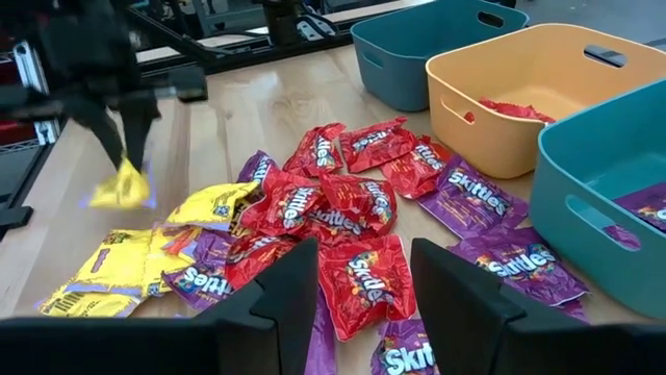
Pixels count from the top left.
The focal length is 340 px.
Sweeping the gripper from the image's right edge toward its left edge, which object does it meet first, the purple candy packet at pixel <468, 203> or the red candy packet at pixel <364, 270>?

the purple candy packet

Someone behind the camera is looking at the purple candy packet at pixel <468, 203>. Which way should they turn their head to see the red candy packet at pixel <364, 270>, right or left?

left

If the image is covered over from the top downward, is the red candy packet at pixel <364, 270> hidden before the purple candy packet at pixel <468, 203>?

no

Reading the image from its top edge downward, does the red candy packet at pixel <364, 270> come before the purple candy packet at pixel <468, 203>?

no

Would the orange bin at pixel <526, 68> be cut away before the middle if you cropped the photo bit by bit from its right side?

yes

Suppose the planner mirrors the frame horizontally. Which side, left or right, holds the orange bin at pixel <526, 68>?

left

